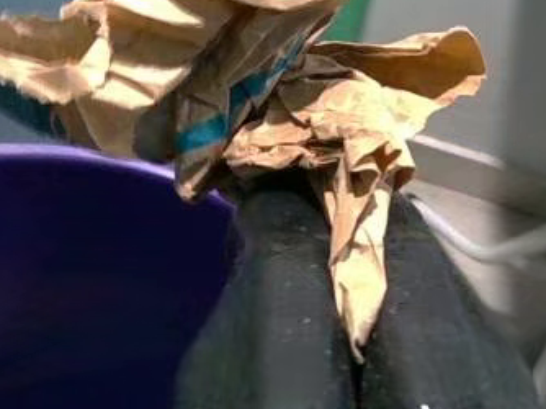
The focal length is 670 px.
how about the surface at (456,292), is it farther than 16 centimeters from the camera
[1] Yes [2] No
2
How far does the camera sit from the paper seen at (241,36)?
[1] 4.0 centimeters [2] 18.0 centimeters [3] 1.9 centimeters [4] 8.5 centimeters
4
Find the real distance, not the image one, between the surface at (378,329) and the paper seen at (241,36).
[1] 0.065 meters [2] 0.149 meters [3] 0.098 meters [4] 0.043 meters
4
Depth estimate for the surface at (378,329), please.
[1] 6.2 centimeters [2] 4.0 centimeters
1
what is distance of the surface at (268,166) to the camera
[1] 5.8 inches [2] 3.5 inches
2
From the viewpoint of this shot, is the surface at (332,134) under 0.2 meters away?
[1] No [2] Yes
2
